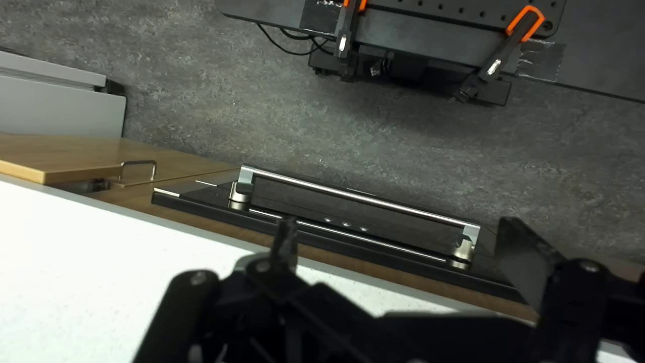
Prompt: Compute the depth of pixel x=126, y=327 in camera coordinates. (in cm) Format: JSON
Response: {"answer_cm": 43.5}

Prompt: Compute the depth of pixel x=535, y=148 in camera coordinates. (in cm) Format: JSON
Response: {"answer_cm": 117.9}

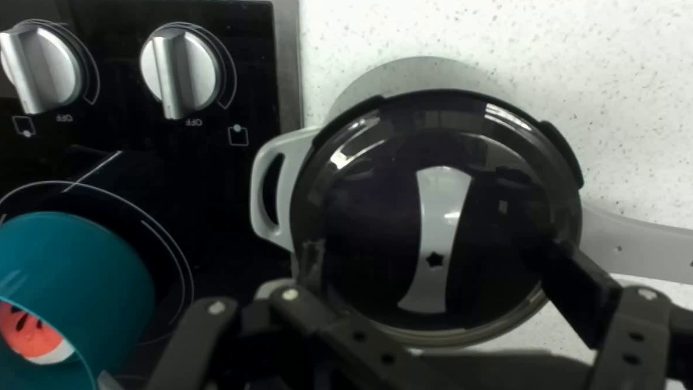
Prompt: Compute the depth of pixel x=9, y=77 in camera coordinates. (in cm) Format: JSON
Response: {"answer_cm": 22.7}

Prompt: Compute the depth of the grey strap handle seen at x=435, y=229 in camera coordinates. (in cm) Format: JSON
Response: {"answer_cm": 15.1}

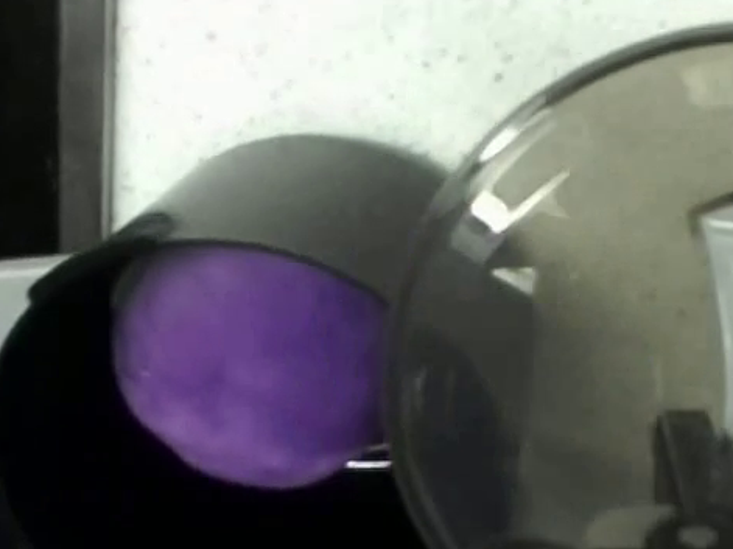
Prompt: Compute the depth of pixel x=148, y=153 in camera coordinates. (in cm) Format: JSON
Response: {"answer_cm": 31.0}

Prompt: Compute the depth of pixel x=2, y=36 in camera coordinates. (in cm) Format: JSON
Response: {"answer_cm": 30.1}

